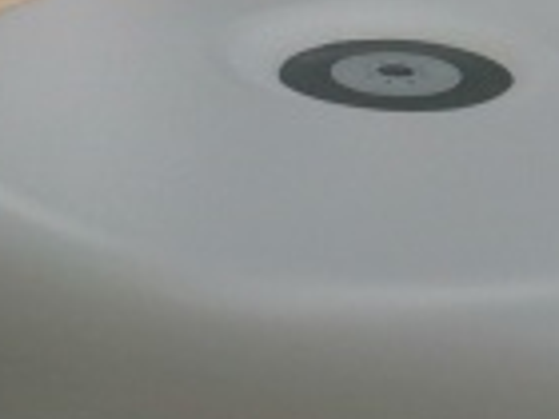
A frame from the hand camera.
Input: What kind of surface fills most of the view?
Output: A smooth, pale grey surface
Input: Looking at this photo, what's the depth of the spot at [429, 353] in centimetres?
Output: 4.7 cm
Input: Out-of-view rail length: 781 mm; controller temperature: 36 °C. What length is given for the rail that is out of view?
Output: The rail's length is given as 781 mm.
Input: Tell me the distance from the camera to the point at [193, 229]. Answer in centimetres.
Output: 5.2 cm
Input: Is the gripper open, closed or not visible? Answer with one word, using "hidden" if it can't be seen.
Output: Hidden
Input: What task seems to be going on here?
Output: No clear task can be seen, only a close view of a smooth grey surface with a round fitting.
